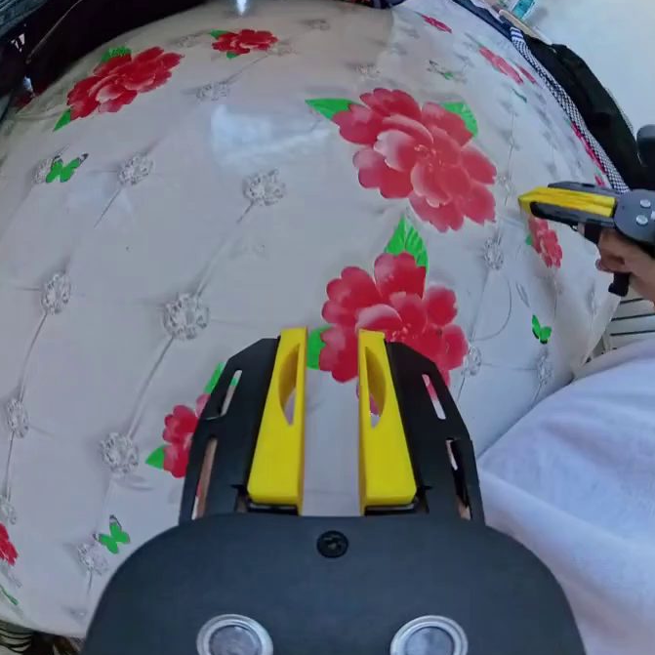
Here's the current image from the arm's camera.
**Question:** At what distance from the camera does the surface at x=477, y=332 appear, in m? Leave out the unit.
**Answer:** 0.314

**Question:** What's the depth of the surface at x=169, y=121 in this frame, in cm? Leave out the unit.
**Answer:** 25.7

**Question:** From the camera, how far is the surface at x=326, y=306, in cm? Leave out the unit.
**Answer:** 27.5

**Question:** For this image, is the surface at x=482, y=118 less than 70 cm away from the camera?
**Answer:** yes

